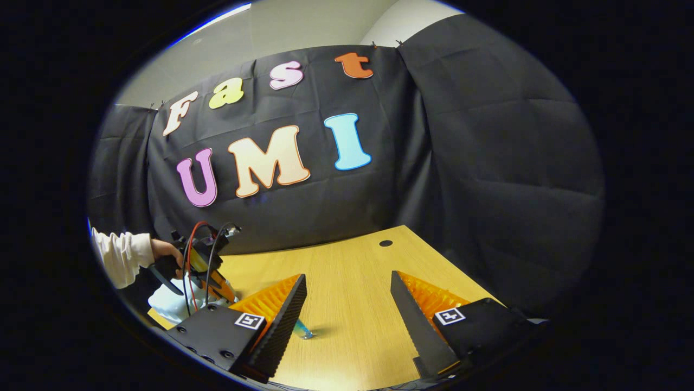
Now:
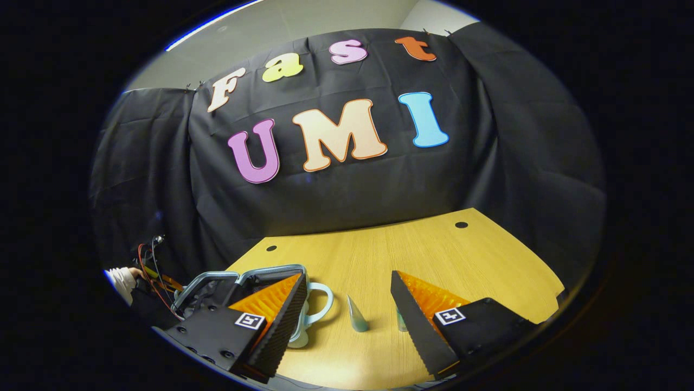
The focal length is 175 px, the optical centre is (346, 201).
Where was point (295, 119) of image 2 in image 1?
[230, 148]
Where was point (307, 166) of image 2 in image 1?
[239, 192]
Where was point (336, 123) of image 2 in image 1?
[264, 150]
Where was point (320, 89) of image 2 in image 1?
[254, 116]
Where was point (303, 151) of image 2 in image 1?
[236, 178]
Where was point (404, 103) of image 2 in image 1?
[328, 127]
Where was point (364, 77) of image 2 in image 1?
[295, 103]
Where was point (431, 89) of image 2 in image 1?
[359, 109]
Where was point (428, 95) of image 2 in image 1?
[354, 116]
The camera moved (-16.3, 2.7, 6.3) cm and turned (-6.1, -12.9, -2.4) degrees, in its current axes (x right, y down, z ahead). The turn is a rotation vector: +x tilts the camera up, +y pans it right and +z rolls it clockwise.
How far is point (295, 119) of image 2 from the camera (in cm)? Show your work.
In image 1: (230, 148)
Lens distortion: too large to triangulate
Depth by eye: about 71.5 cm
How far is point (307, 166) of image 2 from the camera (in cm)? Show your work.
In image 1: (239, 192)
Lens distortion: too large to triangulate
Depth by eye: about 76.3 cm
